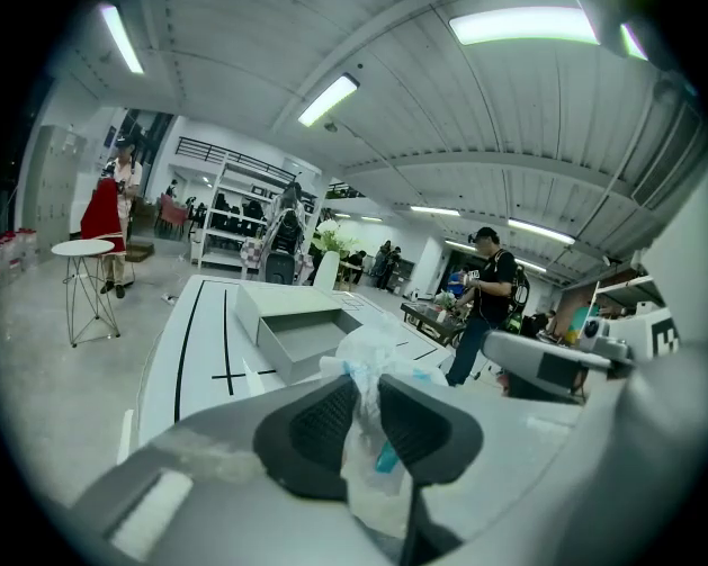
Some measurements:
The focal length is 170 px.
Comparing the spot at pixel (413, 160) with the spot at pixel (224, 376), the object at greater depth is the spot at pixel (413, 160).
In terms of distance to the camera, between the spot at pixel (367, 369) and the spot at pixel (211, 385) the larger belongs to the spot at pixel (211, 385).
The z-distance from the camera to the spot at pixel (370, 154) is 267.5 cm.
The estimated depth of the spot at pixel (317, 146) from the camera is 283.8 cm.
